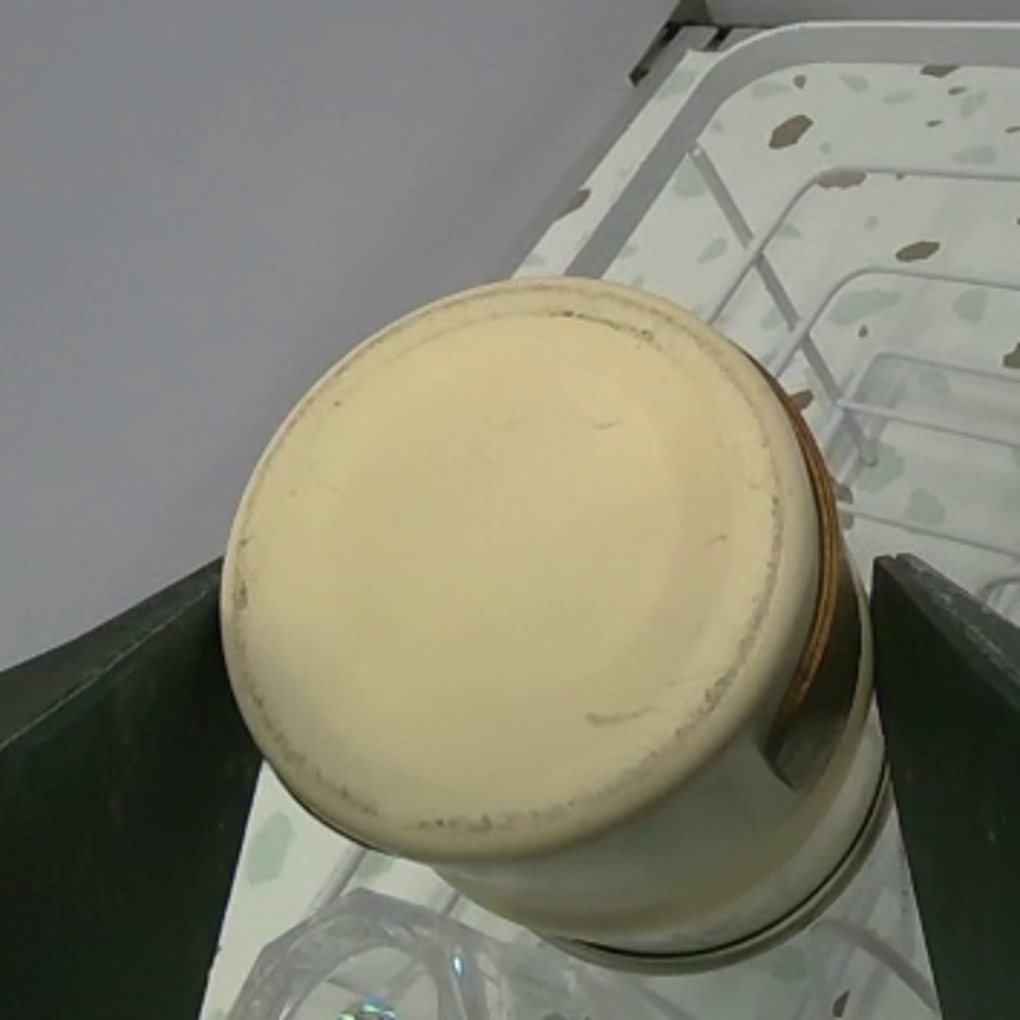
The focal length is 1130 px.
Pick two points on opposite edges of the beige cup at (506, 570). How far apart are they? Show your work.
True span ≈ 8.7 cm
Opposite edges: (265, 449), (886, 760)
Apparent span = √((886 - 265)² + (760 - 449)²) = 695 px
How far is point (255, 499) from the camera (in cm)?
12.4
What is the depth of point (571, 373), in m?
0.12
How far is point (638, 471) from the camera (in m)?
0.12
